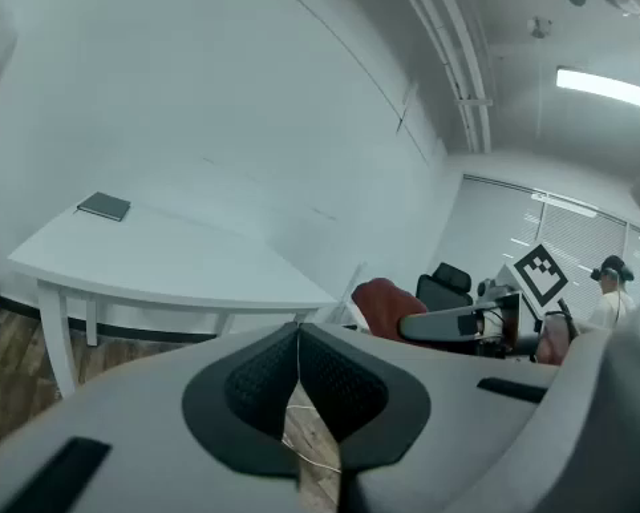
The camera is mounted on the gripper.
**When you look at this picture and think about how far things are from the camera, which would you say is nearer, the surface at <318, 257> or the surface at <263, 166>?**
The surface at <263, 166> is closer.

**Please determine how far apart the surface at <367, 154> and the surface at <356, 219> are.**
approx 1.9 feet

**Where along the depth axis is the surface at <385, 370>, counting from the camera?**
It's 0.2 feet away.

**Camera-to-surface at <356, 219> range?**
5.7 feet from the camera.

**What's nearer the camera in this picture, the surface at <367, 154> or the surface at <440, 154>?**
The surface at <367, 154>, I think.

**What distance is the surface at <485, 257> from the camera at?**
I'd estimate 7.8 feet.

